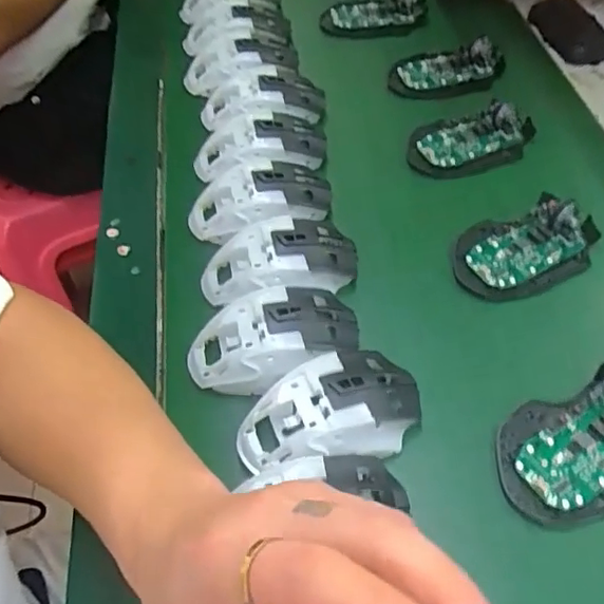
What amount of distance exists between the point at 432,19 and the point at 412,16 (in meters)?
0.037

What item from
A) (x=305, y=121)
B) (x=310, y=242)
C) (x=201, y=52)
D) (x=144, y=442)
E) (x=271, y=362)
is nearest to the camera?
(x=144, y=442)

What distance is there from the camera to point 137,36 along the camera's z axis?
0.707 meters

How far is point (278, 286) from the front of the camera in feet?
1.387

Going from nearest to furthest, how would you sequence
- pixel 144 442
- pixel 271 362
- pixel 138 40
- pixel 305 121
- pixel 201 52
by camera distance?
pixel 144 442
pixel 271 362
pixel 305 121
pixel 201 52
pixel 138 40

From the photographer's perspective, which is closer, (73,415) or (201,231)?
(73,415)

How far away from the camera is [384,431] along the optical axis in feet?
1.201

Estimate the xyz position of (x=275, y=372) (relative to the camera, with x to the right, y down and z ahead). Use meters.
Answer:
(-0.017, 0.045, 0.393)

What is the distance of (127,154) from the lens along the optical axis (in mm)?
575

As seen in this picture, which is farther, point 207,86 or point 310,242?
point 207,86

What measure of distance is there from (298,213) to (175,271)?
0.181m

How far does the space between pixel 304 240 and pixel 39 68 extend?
1.477ft

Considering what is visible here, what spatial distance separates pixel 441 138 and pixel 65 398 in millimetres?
388

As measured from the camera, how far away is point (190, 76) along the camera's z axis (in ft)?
2.021

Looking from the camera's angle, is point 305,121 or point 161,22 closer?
point 305,121

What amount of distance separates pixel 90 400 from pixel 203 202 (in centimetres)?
22.0

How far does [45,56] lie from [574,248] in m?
0.595

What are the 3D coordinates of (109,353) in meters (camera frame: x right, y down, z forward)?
(-0.117, 0.031, 0.370)

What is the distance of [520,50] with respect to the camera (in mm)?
640

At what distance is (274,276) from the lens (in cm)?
43.4

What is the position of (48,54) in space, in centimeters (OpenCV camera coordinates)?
(-28.6, -27.9, 68.6)

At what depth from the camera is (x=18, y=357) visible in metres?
0.339

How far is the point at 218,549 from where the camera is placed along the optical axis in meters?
0.208
